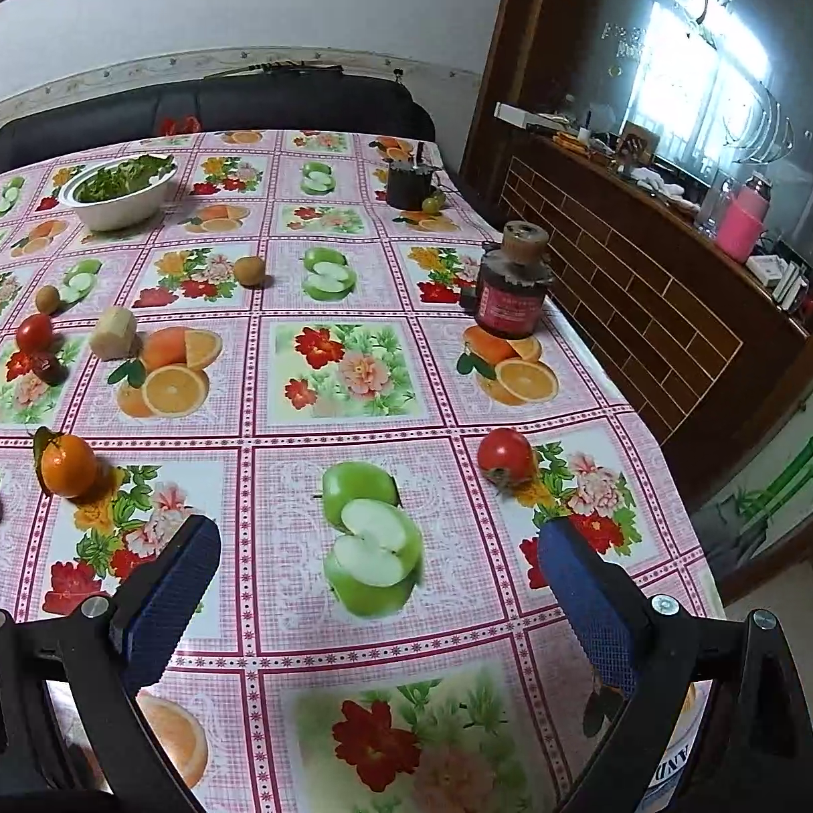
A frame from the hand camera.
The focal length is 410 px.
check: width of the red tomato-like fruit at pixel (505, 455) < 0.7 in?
no
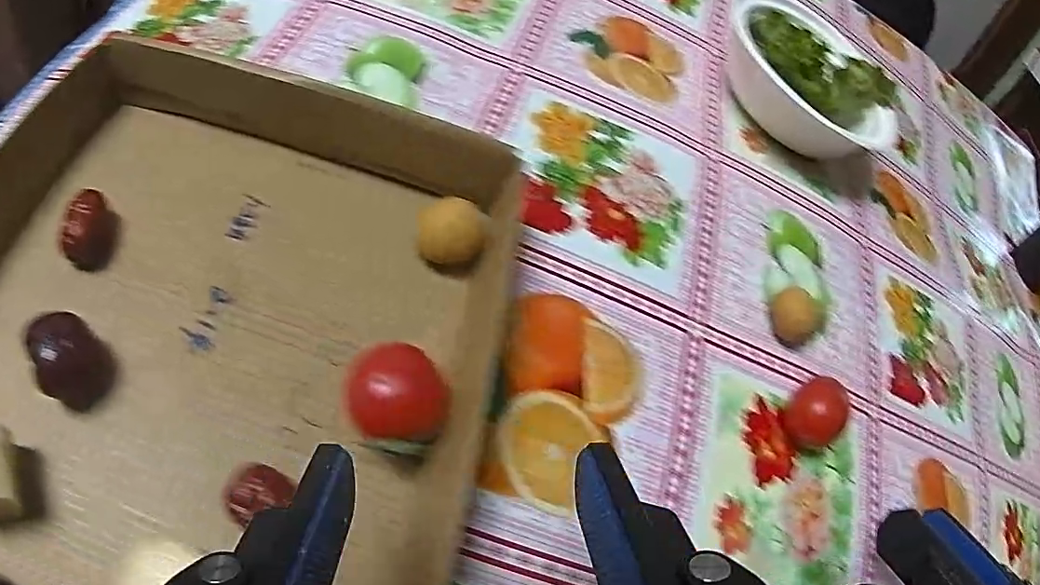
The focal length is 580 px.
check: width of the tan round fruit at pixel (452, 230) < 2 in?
yes
